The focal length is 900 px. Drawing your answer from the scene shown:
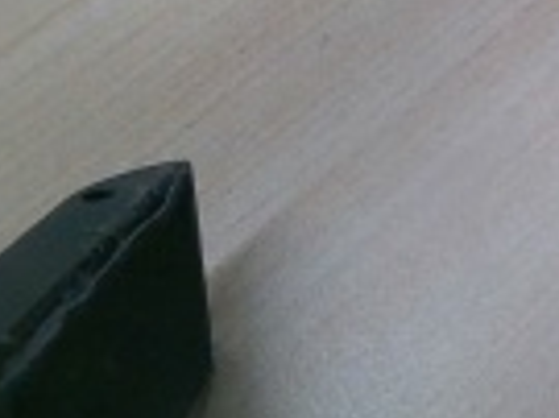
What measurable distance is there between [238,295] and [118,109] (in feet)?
0.108

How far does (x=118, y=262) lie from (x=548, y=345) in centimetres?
5.2

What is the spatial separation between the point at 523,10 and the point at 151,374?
0.073m

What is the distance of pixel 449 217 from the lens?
0.112m

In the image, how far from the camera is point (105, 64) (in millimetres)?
132

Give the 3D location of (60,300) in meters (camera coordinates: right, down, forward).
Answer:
(-0.016, 0.007, 0.074)

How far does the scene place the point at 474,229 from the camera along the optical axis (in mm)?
111

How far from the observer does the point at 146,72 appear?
0.130 meters

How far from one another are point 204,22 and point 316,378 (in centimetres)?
5.5

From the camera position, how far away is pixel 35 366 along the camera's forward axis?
0.221 feet

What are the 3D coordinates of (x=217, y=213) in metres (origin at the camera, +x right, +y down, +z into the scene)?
(-0.007, 0.000, 0.119)

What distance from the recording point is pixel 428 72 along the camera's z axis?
0.400ft

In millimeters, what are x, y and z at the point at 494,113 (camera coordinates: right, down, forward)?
(29, -13, 117)

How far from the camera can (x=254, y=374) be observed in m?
0.109

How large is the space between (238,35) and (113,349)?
0.063 meters

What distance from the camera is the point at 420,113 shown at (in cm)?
11.9

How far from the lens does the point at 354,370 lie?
107 millimetres
